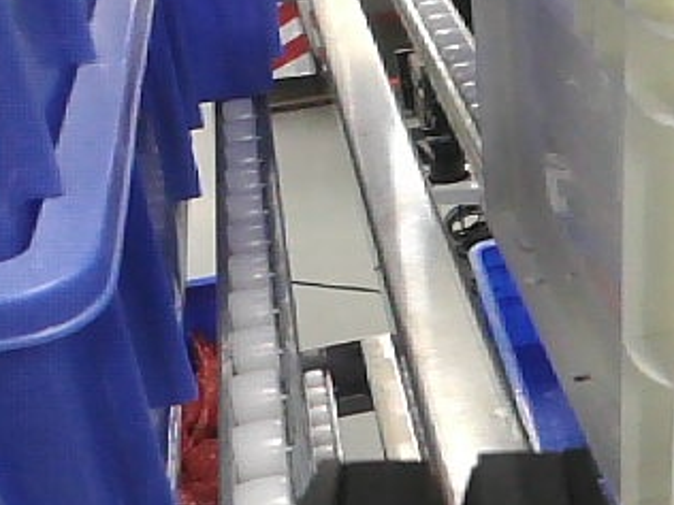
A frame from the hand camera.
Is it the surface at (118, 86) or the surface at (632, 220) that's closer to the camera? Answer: the surface at (632, 220)
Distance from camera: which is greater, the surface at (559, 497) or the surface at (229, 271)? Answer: the surface at (229, 271)
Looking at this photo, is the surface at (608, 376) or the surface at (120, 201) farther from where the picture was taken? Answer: the surface at (608, 376)
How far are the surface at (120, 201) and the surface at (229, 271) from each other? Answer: roughly 281 millimeters
